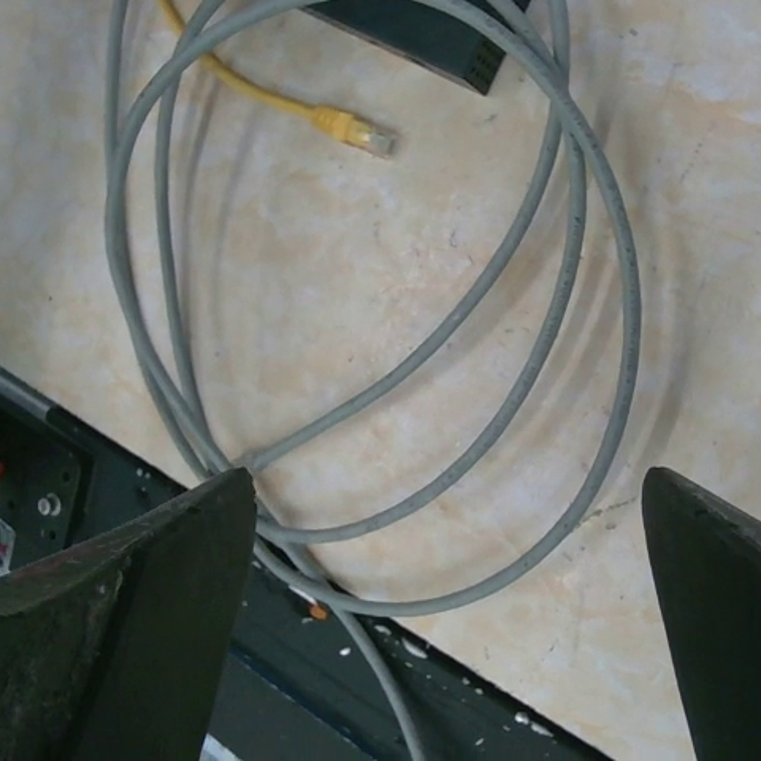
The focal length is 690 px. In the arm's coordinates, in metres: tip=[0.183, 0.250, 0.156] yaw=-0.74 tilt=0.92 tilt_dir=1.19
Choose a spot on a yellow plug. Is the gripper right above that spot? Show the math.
Yellow plug: pixel (333, 119)
Going straight down, the gripper lands at: (600, 425)
Error right in the image ~ -0.120 m
Error up in the image ~ 0.134 m
Image right, in the arm's axes = (cos(yaw), sin(yaw)) = (cos(-0.74), sin(-0.74)) = (0.738, -0.674)
Image up, in the arm's axes = (-sin(yaw), cos(yaw)) = (0.674, 0.738)
Move = error right * image right + error up * image up = -0.120 * (0.738, -0.674) + 0.134 * (0.674, 0.738) = (0.002, 0.180) m
Goal = tip + move = (0.183, 0.250) + (0.002, 0.180) = (0.185, 0.430) m
Distance to move = sqrt(0.002**2 + 0.180**2) = 0.180 m
Lined up (within 0.02 m)? 0.180 >= 0.02, so no
